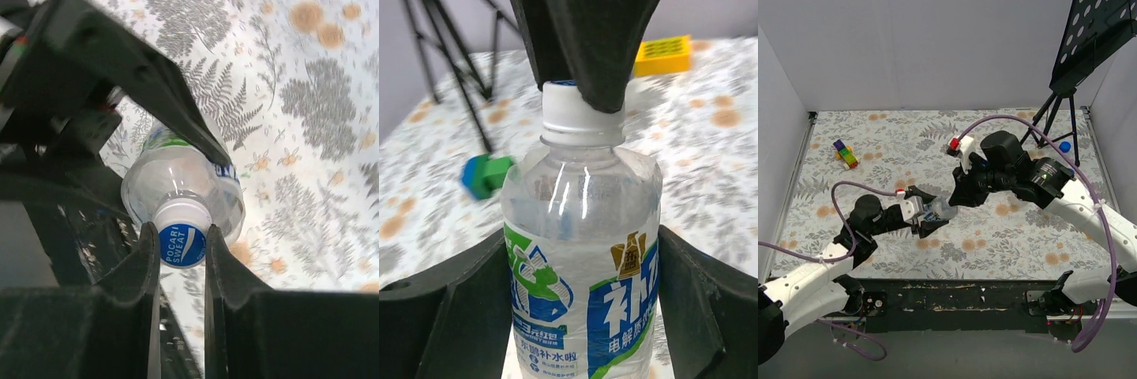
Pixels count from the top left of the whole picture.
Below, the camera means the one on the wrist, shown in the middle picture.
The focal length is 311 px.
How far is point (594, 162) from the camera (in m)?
0.107
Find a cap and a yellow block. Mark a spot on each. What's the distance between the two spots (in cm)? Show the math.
Cap: at (579, 106), depth ~ 10.0 cm
Yellow block: at (664, 54), depth ~ 54.4 cm
Difference across the image ~ 25.3 cm
Depth difference = 54.4 - 10.0 = 44.4 cm
Straight-line distance = sqrt(difference across the image**2 + depth difference**2) = sqrt(25.3**2 + 44.4**2) = 51.1 cm
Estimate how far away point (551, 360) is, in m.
0.118
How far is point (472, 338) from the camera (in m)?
0.085
